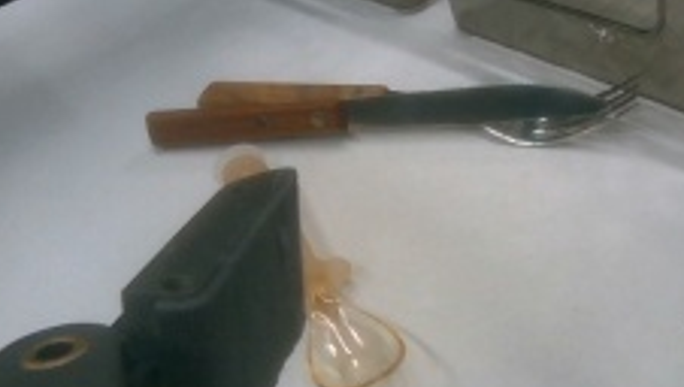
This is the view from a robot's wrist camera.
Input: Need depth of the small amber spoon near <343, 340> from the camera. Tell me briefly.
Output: 20.8 centimeters.
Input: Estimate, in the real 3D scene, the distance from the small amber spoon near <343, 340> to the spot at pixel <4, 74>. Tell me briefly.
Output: Close to 32.3 centimeters.
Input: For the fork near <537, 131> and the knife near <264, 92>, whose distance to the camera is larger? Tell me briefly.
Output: the knife
